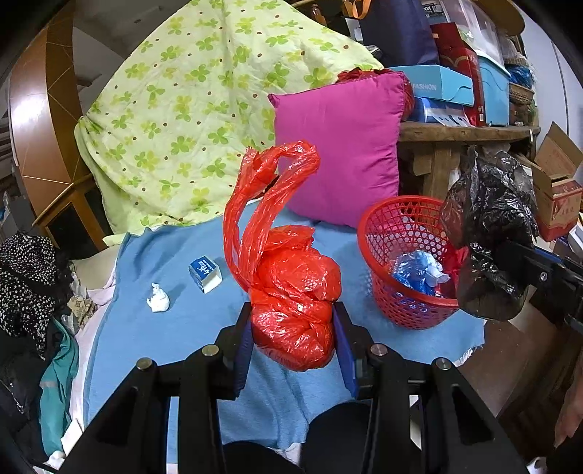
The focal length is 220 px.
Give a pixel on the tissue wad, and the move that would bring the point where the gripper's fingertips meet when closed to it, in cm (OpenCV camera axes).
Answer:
[159,298], offset (-32.8, 8.5, 34.8)

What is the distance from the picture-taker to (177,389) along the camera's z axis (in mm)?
63

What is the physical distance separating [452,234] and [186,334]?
18.81 inches

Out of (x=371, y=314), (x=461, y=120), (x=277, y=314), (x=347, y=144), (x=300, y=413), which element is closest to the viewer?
(x=277, y=314)

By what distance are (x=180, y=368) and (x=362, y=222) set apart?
31.8 cm

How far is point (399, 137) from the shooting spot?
0.42 metres

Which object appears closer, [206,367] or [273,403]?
[206,367]

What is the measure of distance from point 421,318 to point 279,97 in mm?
635

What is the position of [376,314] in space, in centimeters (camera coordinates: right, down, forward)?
(14.8, 11.0, 35.7)

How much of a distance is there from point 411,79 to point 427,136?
0.772ft

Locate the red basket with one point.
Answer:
(379, 233)

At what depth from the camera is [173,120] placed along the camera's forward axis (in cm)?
85.6

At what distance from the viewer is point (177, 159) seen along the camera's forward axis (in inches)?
36.69

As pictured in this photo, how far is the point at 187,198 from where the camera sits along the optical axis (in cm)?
91.6

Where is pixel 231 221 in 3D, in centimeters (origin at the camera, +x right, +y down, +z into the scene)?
(-3.3, -1.6, 12.1)

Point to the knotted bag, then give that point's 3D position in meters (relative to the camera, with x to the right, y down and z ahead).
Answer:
(295, 292), at (0.002, 0.020, 0.105)

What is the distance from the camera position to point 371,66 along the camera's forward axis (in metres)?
0.50

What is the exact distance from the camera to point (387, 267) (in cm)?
42.1

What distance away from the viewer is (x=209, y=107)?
0.89m

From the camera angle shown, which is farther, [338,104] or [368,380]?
[338,104]
